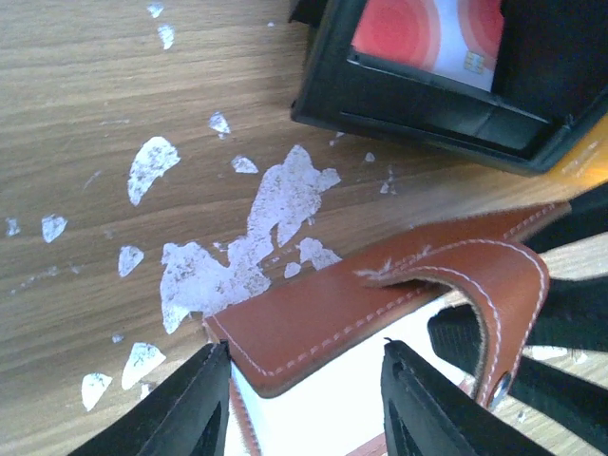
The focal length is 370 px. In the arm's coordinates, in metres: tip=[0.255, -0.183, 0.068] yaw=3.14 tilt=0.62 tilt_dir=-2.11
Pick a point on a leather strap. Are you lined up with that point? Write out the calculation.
Leather strap: at (292, 311)
Where the gripper would land if lowered straight down: (305, 365)
Gap right in the picture ≈ 0.005 m (as if seen from straight overhead; perspective puts the point's pixel left of the landing spot)
Gap up in the picture ≈ 0.011 m
Picture right, in the arm's axes = (cos(yaw), sin(yaw)) = (cos(3.14), sin(3.14)) = (-1.000, 0.002)
Picture up, in the arm's axes = (-sin(yaw), cos(yaw)) = (-0.002, -1.000)
Move = gap right * picture right + gap up * picture up = 0.005 * (-1.000, 0.002) + 0.011 * (-0.002, -1.000) = (-0.005, -0.011) m
Target = tip + move = (0.255, -0.183) + (-0.005, -0.011) = (0.250, -0.194) m
Length of the move = sqrt((-0.005)^2 + (-0.011)^2) = 0.012 m
Lined up (within 0.02 m)? 0.012 < 0.02, so yes
